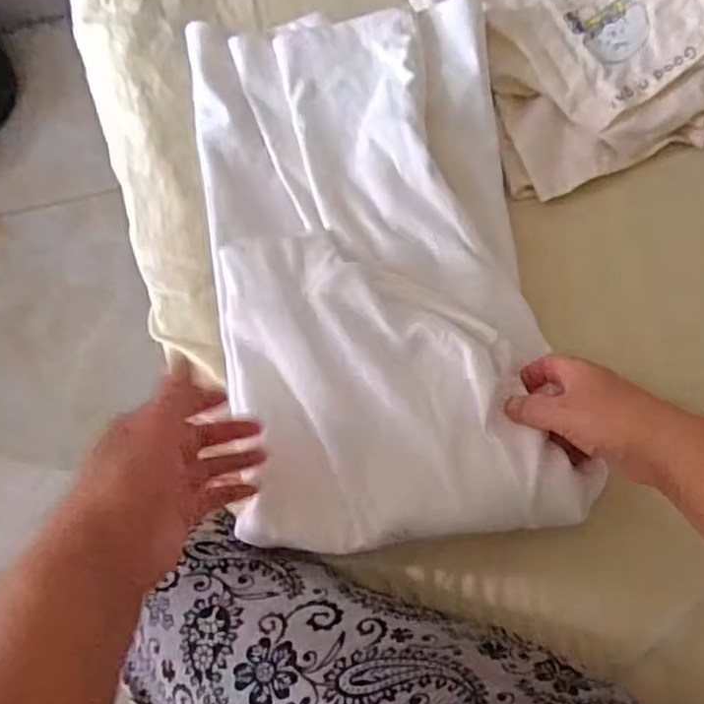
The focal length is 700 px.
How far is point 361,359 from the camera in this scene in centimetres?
48.3

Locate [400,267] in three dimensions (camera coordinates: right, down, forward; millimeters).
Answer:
(40, -58, 531)

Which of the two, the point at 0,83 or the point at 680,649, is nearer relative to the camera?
the point at 680,649

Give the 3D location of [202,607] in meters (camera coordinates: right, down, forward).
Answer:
(-0.088, 0.156, 0.428)

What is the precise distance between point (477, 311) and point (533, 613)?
0.23 m

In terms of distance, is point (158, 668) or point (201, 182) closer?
point (158, 668)

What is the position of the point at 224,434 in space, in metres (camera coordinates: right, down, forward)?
(-0.073, 0.054, 0.446)

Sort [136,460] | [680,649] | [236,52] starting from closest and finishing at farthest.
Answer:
[136,460] < [680,649] < [236,52]

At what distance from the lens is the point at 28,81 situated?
4.012 ft

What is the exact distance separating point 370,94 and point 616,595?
0.41m

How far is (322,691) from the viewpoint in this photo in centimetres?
37.6

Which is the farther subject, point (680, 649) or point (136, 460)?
point (680, 649)

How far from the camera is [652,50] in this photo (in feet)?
1.79

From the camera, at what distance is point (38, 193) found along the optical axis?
116.4cm

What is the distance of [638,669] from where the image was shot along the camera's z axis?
43.2 centimetres

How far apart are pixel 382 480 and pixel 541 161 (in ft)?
0.92

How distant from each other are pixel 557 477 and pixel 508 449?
38 mm

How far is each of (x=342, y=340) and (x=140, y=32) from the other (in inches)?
12.37

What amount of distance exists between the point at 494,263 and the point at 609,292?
0.353 ft

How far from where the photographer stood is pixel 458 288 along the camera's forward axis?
20.50 inches

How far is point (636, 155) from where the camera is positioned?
1.812 feet

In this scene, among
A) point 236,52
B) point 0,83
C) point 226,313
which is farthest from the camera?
point 0,83

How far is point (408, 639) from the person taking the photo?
39.1 centimetres
